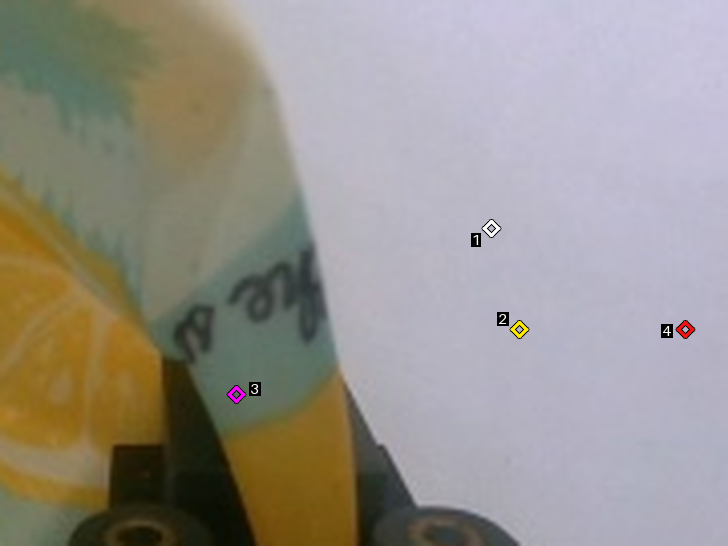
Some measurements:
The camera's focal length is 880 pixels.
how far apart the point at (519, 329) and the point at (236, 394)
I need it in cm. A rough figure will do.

approximately 12 cm

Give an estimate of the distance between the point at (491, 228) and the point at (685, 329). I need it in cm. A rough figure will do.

approximately 5 cm

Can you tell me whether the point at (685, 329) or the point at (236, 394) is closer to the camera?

the point at (236, 394)

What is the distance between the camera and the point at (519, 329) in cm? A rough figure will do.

approximately 19 cm

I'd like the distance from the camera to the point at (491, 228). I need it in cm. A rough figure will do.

approximately 20 cm

